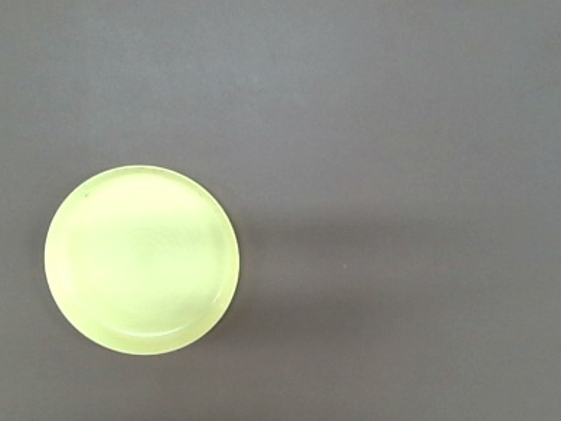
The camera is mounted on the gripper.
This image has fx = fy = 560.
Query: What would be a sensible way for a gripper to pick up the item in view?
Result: Grip it gently by the rim and keep it level while lifting.
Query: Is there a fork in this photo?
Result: No, there is no fork in view.
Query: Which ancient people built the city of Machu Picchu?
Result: The Inca
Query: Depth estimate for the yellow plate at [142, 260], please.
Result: I'd say 21.2 in.
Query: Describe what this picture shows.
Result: A round, pale yellow-green plate-like object sits on a plain grey surface, with a soft shadow stretching to its right.
